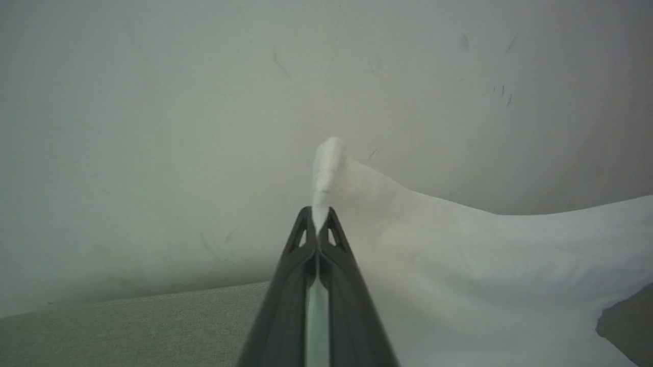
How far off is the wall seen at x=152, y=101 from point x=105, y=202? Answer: Roughly 165 millimetres in a straight line.
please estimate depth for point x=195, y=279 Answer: Depth: 408 millimetres.
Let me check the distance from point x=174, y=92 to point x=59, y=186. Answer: About 201 millimetres apart.
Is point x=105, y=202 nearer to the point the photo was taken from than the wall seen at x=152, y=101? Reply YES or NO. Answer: NO
